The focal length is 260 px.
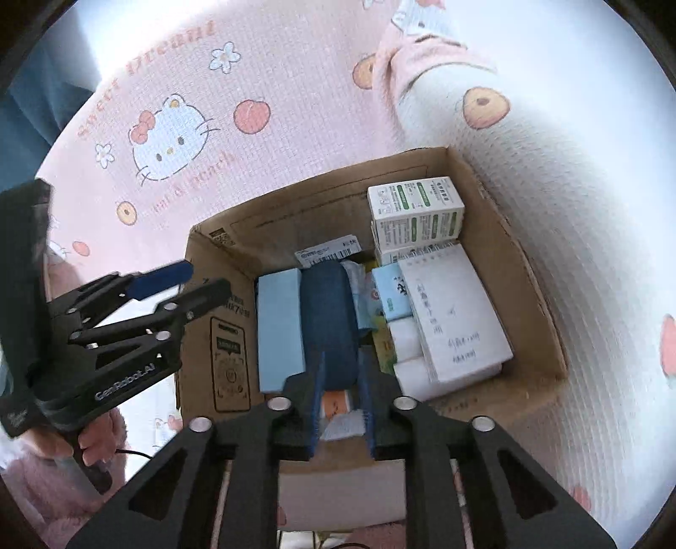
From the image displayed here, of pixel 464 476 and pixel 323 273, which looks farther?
pixel 323 273

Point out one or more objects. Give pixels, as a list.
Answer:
- brown cardboard box (485, 202)

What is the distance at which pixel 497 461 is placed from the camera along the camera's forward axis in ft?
0.16

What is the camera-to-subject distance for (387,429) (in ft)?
0.23

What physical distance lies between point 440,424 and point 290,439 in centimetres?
4.7

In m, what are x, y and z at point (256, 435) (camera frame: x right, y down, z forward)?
(-0.025, 0.046, 0.066)

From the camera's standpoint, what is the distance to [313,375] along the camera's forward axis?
10.2cm

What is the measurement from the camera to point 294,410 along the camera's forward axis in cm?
8.1

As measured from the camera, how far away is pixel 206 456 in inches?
2.24

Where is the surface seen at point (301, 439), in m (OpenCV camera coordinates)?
(-0.012, 0.048, 0.070)

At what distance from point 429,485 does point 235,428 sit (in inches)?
2.38

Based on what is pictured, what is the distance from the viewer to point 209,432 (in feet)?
0.21

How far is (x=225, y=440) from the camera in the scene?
6.5 cm

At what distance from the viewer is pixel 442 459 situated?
53 mm
